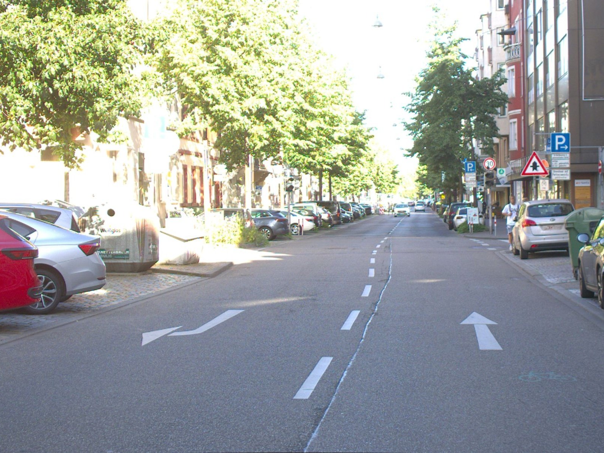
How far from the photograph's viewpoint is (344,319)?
1773cm

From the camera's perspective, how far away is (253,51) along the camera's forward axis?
5090 centimetres

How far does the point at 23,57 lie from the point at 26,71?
6.66ft

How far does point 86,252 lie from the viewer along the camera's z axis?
18.2m

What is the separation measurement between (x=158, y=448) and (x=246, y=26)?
1684 inches

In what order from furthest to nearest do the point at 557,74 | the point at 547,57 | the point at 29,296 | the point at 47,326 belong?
the point at 547,57 → the point at 557,74 → the point at 47,326 → the point at 29,296

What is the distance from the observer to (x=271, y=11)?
5042cm

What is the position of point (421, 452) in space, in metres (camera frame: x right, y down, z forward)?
(0.74, 1.40, 8.07)

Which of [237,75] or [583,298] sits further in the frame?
[237,75]

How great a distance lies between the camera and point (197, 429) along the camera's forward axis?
8.89 meters

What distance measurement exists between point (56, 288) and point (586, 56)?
46.0 meters

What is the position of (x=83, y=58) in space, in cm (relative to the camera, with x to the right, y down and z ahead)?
(-403, -307, 2377)

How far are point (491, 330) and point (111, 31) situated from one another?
35.9ft

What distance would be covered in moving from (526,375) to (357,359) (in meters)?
1.97

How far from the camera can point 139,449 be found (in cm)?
818

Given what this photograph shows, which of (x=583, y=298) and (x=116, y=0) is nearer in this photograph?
(x=583, y=298)

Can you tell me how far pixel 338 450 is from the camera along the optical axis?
8129mm

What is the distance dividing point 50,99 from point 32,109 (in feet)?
17.4

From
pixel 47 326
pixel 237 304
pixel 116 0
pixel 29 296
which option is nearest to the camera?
pixel 29 296

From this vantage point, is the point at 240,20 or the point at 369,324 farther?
the point at 240,20

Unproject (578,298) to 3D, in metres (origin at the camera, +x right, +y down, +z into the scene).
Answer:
(4.65, 1.20, 21.83)

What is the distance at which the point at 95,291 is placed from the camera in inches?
717

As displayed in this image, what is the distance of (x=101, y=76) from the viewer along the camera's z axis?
23.5 metres
